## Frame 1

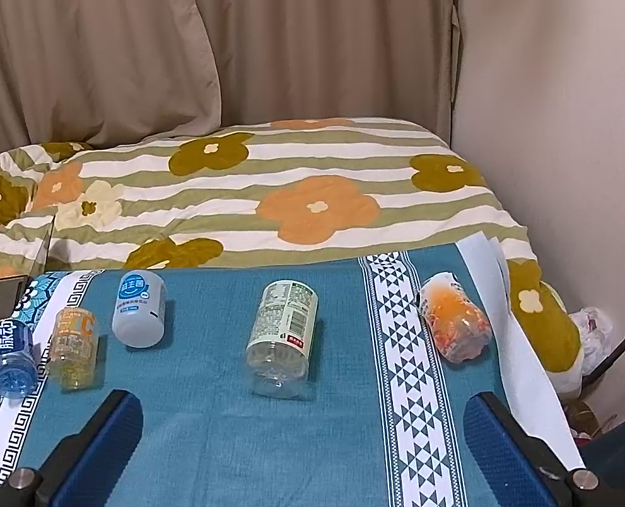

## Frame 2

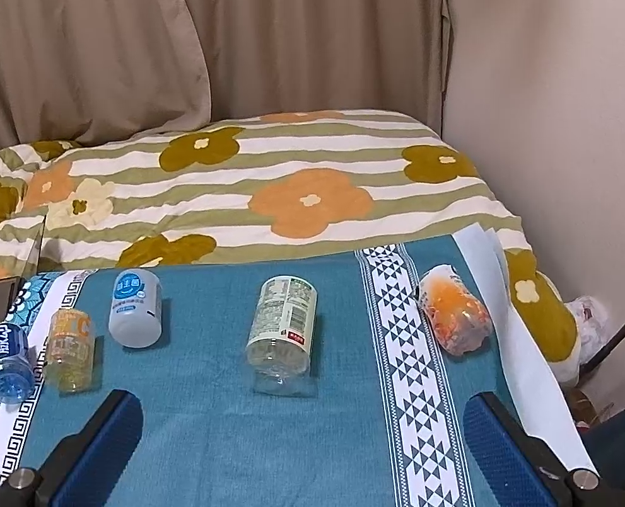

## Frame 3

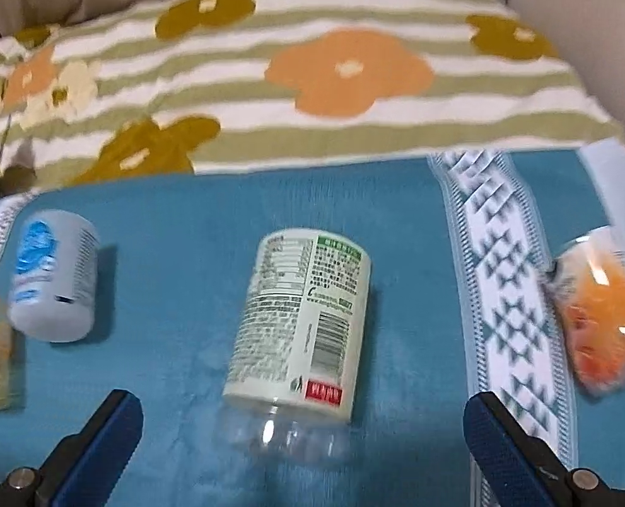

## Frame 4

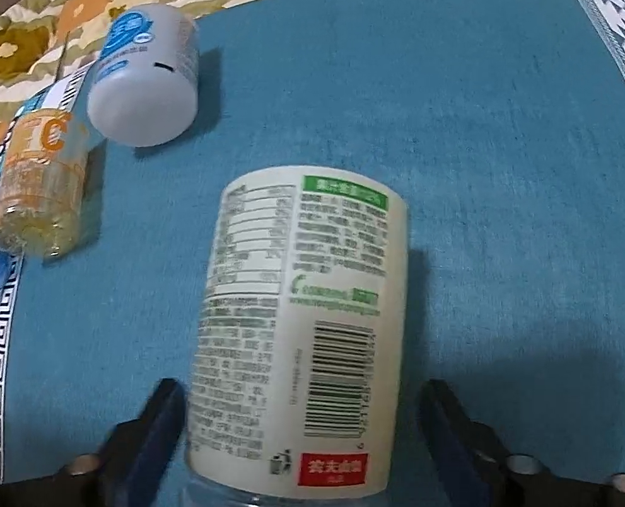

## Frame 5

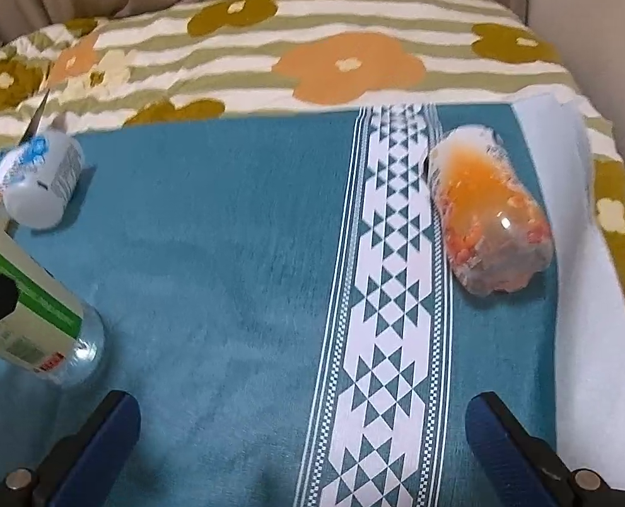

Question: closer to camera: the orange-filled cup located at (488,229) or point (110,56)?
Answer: the orange-filled cup located at (488,229)

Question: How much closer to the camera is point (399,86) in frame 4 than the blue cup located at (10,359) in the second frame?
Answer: 146 millimeters

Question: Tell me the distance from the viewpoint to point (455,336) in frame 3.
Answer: 215 millimeters

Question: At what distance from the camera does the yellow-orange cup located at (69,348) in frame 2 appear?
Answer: 341 millimeters

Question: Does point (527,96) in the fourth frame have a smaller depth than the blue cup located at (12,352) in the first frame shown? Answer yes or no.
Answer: yes

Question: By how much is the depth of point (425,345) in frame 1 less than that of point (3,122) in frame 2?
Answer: 776 millimeters

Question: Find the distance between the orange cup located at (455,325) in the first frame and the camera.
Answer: 360 millimeters

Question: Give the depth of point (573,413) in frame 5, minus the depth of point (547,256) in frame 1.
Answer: -798 millimeters

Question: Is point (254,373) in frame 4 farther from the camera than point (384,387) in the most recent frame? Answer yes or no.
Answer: no

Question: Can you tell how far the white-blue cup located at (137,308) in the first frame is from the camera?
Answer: 385 millimeters

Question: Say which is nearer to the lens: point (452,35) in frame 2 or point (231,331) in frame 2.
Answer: point (231,331) in frame 2

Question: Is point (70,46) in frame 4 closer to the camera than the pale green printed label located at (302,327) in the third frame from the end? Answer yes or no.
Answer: no

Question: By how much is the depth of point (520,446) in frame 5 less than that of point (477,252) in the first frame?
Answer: 425 millimeters

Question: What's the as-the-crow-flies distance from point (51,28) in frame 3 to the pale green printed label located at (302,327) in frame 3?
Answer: 1551 millimeters

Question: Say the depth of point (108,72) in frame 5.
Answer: 878 millimeters

